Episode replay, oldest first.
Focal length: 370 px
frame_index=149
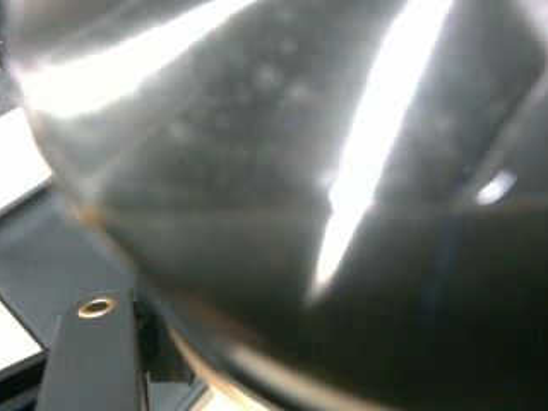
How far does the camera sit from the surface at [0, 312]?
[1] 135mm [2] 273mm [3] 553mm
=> 2
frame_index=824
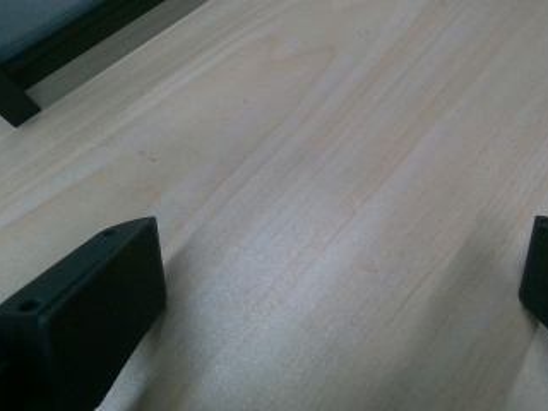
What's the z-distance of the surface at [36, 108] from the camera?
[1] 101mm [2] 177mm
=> 2
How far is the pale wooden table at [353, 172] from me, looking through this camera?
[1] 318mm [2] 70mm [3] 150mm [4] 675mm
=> 3
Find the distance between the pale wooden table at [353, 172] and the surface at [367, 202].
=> 15mm
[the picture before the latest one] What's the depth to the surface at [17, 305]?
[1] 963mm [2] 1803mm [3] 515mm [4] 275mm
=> 4
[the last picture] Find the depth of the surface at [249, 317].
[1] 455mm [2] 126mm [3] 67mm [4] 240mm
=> 2
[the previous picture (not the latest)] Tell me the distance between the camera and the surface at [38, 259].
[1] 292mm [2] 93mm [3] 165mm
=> 1
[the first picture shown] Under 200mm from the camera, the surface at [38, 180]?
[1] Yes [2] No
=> 2
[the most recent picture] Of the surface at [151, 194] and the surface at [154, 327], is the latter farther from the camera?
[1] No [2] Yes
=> 1
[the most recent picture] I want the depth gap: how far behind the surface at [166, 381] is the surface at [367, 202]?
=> 23mm
